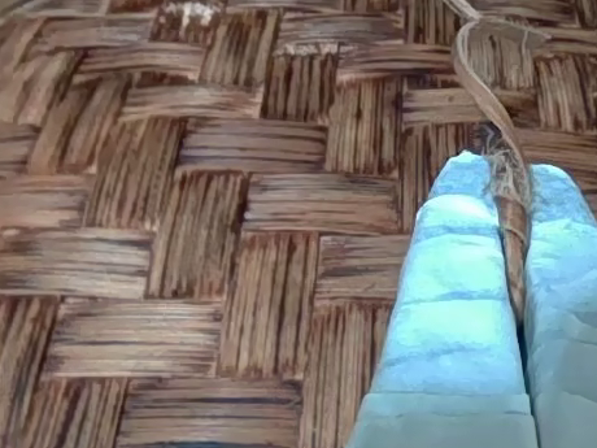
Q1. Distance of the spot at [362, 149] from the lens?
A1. 15.9 centimeters

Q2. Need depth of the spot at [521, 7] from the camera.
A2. 18.1 centimeters

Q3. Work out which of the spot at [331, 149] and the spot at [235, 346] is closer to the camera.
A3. the spot at [235, 346]

